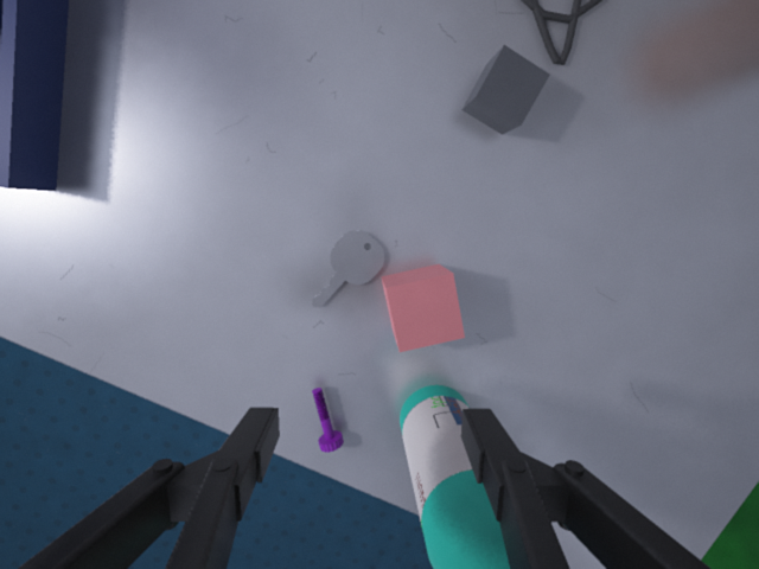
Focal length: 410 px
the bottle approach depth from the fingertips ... 1.5cm
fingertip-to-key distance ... 10.5cm
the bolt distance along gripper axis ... 8.6cm
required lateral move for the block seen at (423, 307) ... right
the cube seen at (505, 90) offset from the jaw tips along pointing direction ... 8.2cm
